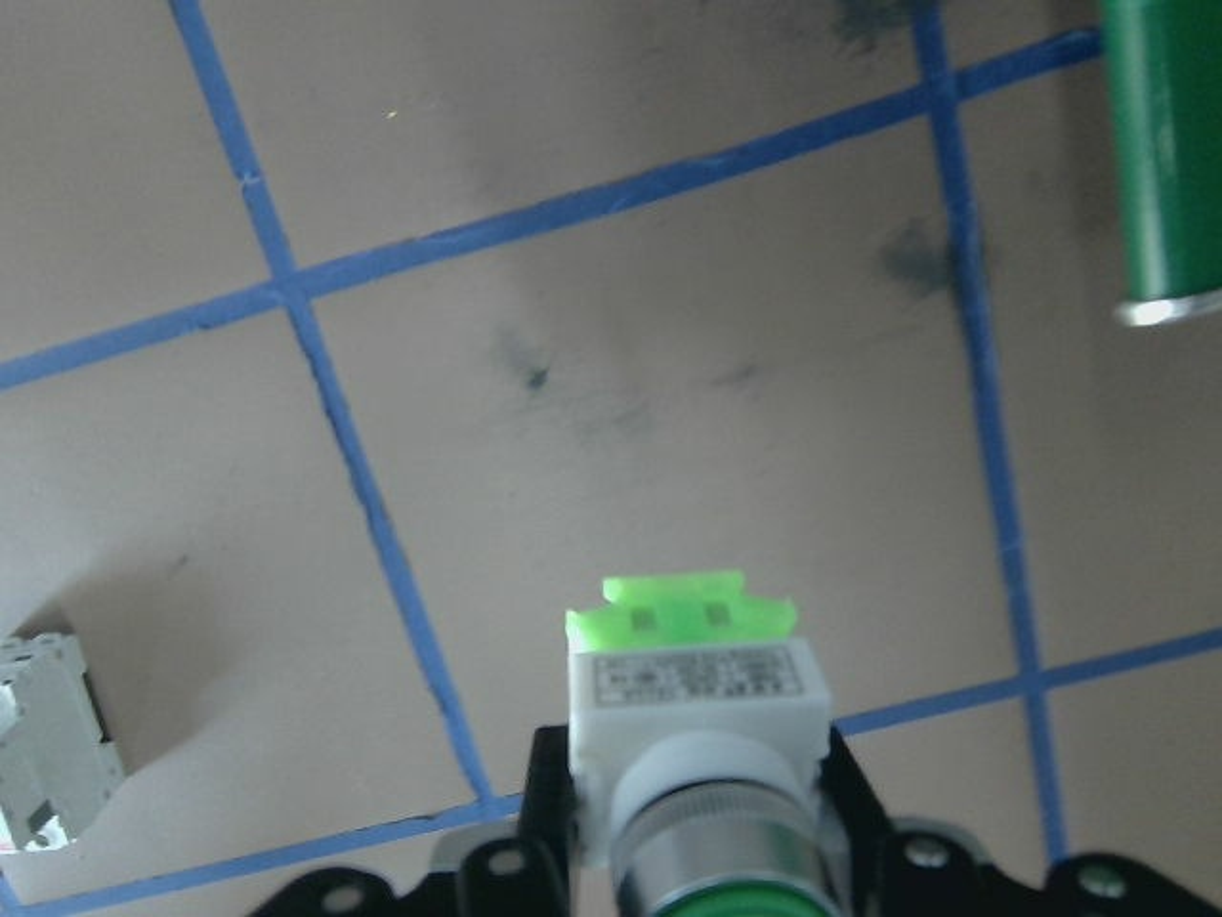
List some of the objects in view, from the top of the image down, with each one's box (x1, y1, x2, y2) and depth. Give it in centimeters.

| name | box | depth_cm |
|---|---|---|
| green metal can | [1104, 0, 1222, 325] | 23.8 |
| white plastic block | [0, 634, 124, 854] | 35.5 |
| white plastic block | [569, 638, 831, 865] | 12.6 |

